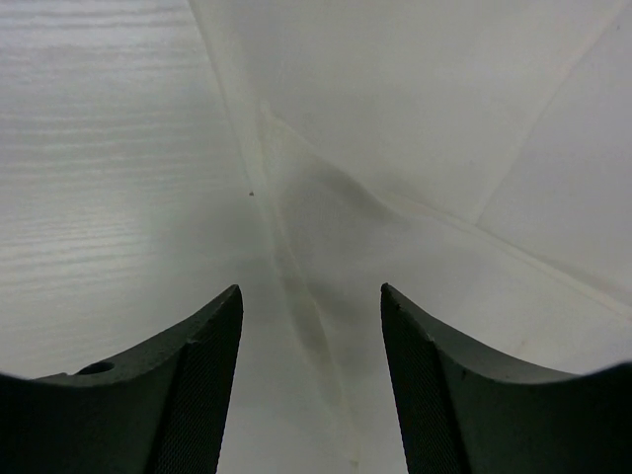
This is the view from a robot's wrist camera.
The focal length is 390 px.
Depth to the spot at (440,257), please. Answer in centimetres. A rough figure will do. Approximately 20 centimetres
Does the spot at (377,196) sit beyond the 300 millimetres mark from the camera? Nope
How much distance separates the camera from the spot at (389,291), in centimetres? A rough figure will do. Approximately 14 centimetres
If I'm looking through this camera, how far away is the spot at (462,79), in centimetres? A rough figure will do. Approximately 18 centimetres
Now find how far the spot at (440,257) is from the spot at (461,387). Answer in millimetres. Approximately 138 millimetres
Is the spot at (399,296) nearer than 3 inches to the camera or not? Nope
